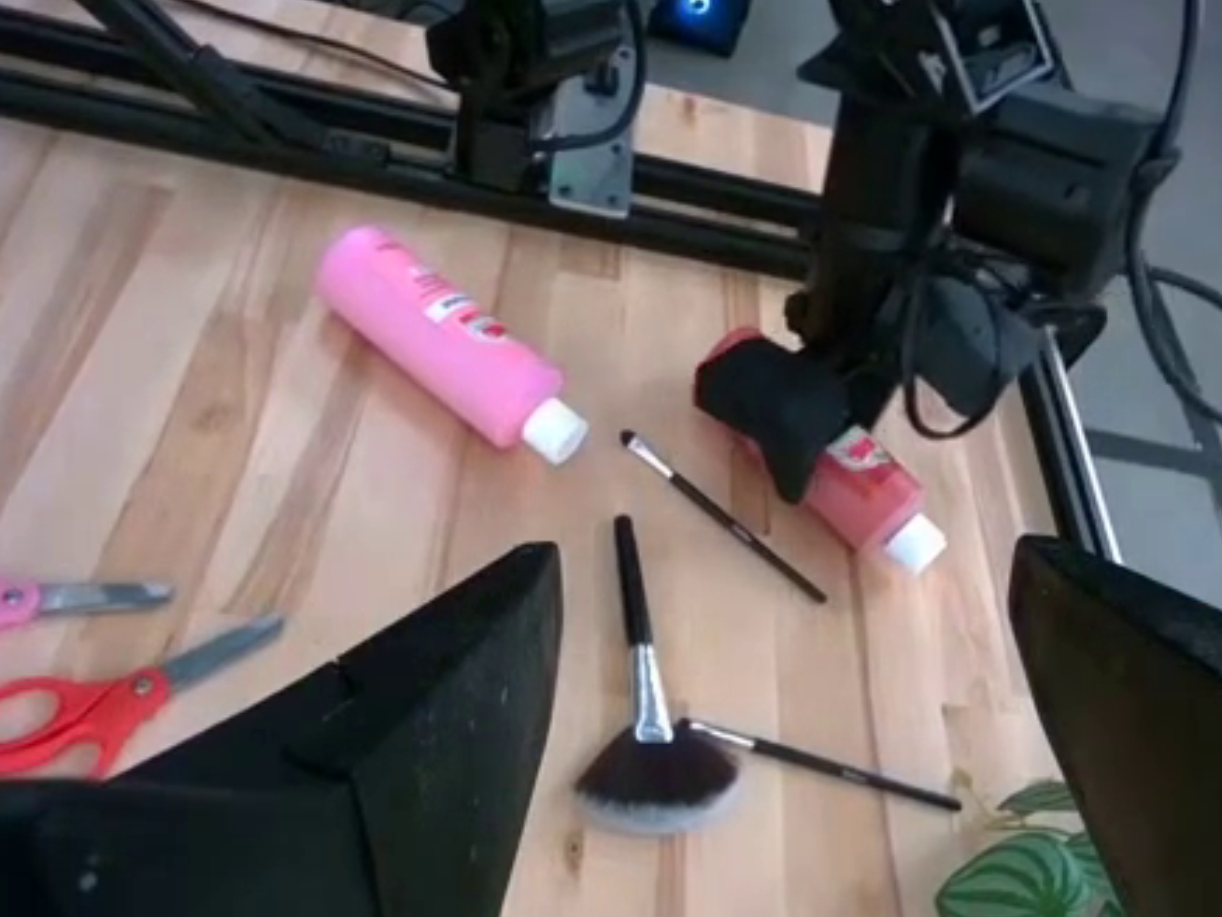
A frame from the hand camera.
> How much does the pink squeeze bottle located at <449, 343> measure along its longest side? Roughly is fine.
16 cm
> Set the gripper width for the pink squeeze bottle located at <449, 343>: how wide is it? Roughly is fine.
5 cm
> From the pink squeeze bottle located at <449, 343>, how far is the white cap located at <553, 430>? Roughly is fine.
7 cm
